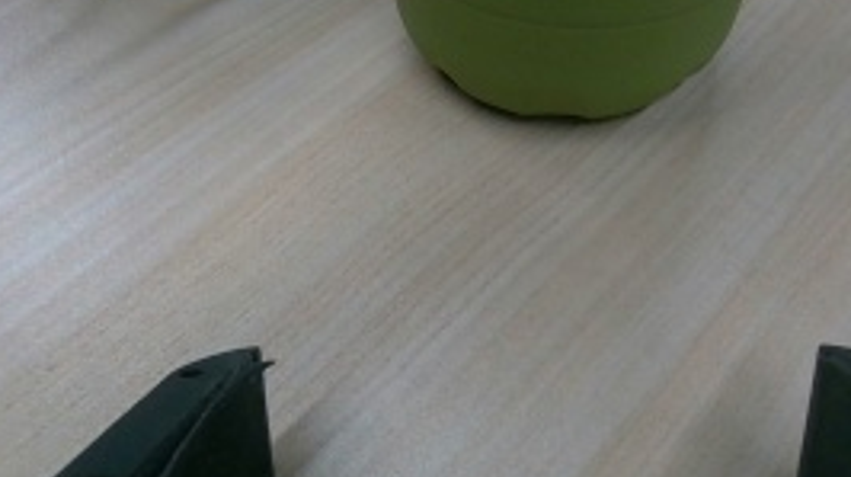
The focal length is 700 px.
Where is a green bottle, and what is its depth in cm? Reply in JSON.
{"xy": [567, 33], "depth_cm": 11.9}
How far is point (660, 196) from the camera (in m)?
0.132
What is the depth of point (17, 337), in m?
0.117
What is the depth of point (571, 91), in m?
0.130
